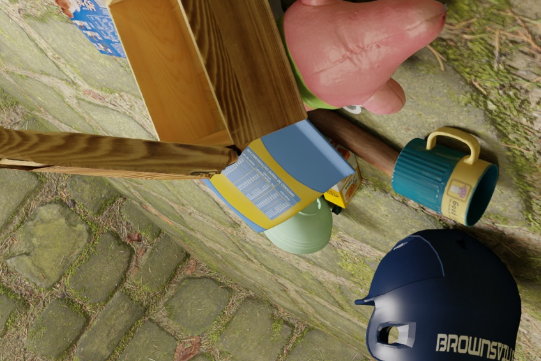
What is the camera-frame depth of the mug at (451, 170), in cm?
72.9
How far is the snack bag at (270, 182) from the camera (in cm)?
88.6
